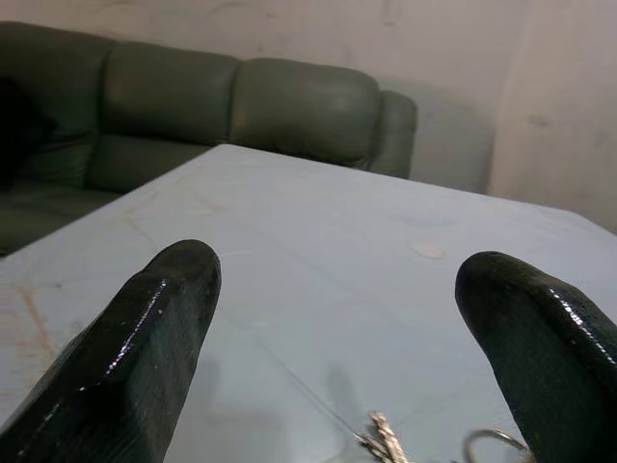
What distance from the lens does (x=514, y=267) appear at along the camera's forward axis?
85 millimetres

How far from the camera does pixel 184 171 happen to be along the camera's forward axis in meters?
0.669

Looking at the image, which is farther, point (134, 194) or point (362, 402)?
point (134, 194)

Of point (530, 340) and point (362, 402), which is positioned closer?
point (530, 340)

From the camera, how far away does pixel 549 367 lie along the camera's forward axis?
0.069 metres

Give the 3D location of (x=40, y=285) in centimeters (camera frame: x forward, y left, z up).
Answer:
(29.6, 20.7, -4.6)

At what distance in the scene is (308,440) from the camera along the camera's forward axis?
8.34 inches

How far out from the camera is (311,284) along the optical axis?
1.215 feet

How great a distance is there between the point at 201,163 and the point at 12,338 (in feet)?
1.814

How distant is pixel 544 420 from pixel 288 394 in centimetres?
19.0

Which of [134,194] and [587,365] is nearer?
[587,365]

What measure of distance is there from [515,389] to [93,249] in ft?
1.230

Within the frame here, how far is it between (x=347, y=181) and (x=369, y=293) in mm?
472

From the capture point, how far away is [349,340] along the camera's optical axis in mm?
300

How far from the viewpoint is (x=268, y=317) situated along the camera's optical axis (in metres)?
0.310

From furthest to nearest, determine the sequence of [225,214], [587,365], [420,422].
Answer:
[225,214] → [420,422] → [587,365]

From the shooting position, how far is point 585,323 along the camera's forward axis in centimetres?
6.6

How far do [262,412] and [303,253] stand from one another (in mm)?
221

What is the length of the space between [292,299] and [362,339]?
0.071 metres

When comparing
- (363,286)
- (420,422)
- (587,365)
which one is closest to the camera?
(587,365)

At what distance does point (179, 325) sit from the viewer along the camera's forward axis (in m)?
0.075

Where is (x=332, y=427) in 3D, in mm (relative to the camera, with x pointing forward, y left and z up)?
(221, -11, -114)

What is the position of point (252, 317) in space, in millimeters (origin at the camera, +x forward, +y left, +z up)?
(306, 48, -71)
